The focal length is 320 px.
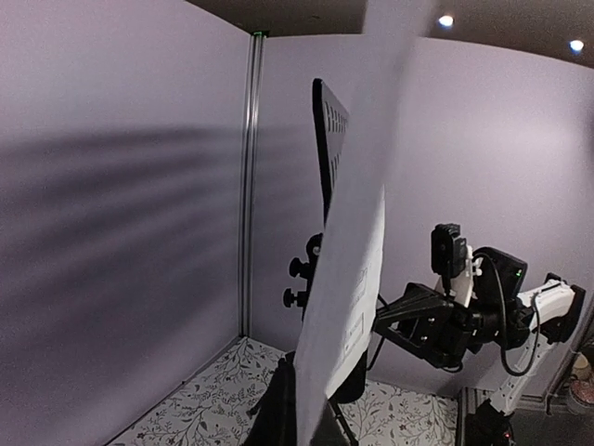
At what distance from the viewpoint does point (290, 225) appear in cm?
88.9

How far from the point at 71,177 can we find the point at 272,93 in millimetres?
580

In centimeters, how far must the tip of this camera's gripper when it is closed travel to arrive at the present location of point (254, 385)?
81.0

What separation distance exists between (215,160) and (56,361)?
58.7 cm

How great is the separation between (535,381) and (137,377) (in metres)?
1.087

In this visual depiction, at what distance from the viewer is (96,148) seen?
18.19 inches

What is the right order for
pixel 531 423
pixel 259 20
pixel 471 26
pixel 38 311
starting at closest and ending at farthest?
pixel 38 311 → pixel 531 423 → pixel 471 26 → pixel 259 20

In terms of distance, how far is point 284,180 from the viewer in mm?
869

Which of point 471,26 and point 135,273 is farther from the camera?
point 471,26

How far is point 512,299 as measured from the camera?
0.335 m

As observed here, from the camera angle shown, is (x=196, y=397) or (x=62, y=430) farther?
(x=196, y=397)

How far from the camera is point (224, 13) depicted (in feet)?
9.228

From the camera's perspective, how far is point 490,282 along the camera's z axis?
32.9 cm

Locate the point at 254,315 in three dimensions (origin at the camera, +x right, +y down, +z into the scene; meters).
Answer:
(-0.130, 0.320, 1.008)

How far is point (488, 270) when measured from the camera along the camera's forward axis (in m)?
0.333

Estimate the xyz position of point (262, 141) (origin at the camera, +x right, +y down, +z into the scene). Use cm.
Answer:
(-9.0, -21.7, 87.4)

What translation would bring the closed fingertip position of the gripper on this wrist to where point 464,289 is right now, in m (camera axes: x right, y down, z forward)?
(0.184, 0.025, 0.209)

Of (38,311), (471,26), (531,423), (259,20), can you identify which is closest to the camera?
(38,311)

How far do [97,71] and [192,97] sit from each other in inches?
9.88

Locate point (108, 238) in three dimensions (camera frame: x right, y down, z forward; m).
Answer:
(-0.343, 0.036, 0.514)

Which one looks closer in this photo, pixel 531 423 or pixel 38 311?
pixel 38 311

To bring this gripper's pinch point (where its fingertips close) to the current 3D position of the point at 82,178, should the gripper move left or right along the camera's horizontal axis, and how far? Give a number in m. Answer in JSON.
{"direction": "left", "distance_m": 0.355}

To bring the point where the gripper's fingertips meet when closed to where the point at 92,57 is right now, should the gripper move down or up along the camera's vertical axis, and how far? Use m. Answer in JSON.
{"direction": "up", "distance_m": 0.322}

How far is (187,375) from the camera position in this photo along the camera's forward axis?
0.780m

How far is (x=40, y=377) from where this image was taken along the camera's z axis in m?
0.380

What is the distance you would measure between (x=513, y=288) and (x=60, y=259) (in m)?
0.672

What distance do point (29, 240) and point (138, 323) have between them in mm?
315
